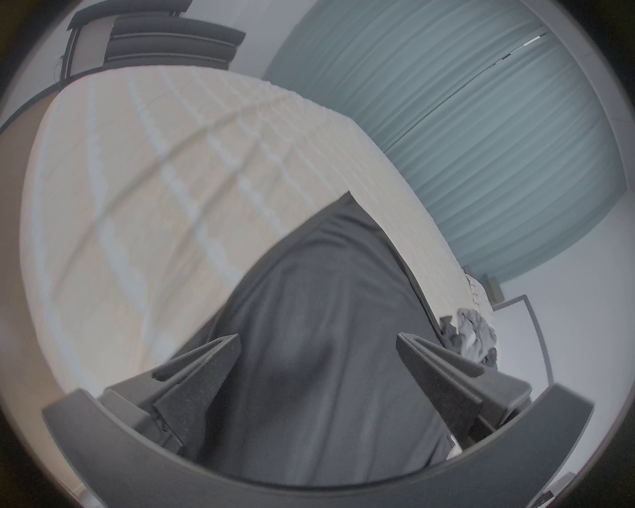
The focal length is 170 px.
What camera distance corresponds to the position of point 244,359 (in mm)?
104

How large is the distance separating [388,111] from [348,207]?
4.730 ft

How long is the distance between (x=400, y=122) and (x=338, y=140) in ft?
3.604

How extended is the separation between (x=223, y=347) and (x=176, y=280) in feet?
0.222

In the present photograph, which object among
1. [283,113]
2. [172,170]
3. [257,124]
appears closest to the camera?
[172,170]

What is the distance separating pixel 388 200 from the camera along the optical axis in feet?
1.596

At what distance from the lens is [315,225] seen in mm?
216

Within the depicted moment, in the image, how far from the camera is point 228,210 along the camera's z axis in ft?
0.508

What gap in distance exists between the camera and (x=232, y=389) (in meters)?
0.089

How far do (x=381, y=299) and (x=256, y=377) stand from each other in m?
0.194

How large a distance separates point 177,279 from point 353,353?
180 mm

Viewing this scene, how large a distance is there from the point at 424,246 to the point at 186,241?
635mm

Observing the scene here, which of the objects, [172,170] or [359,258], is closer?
[172,170]

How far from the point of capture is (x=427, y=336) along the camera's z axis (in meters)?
0.286

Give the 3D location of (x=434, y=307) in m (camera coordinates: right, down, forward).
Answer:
(0.296, 0.137, 0.371)

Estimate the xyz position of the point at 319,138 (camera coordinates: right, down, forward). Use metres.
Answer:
(0.008, -0.298, 0.392)

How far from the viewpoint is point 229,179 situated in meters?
0.169

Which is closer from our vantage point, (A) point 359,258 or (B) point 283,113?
(A) point 359,258

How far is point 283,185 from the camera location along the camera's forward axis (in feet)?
0.726

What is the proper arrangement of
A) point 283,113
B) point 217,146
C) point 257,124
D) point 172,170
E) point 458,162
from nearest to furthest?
point 172,170 < point 217,146 < point 257,124 < point 283,113 < point 458,162

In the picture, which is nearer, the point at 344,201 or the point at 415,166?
the point at 344,201

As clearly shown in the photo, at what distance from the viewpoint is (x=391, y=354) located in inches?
7.94

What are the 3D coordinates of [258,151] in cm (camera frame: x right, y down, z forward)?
(-8.5, -14.8, 22.0)
